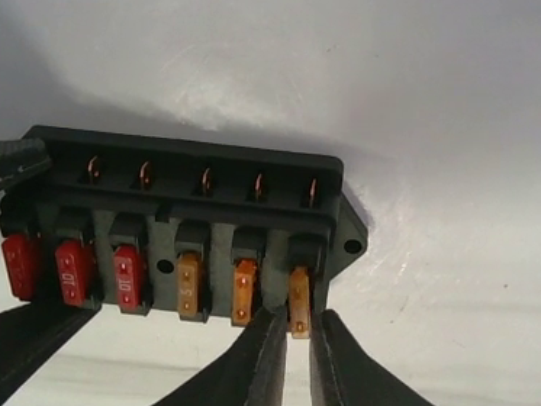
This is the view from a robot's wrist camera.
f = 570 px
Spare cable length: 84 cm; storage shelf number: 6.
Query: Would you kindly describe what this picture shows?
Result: A black fuse box holding a row of red, tan and orange fuses sits on a pale surface, with dark gripper fingers reaching in at the edges of the view.
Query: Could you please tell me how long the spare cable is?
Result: The spare cable is 84 cm long.
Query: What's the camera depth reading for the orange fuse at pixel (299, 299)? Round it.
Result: Approx. 15 cm.
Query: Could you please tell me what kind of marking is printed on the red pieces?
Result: The number 10
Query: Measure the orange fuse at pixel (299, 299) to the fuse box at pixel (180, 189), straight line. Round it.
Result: Approx. 4 cm.
